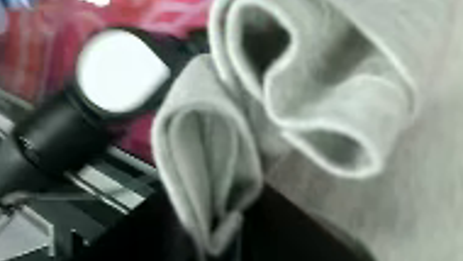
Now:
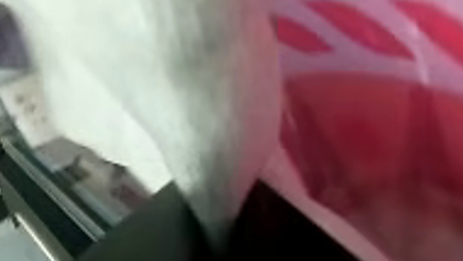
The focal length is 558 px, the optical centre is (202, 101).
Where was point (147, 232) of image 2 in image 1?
on the gripper
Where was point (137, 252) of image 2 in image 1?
on the gripper
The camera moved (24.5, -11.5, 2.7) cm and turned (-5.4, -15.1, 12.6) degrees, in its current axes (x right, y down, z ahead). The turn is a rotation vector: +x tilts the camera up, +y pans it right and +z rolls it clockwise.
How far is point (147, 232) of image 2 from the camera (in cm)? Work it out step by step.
Same point in image 1: it moves with the camera, so can't triangulate
Depth ≈ 11.4 cm
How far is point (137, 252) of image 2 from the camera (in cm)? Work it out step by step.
Same point in image 1: it moves with the camera, so can't triangulate
Depth ≈ 10.6 cm
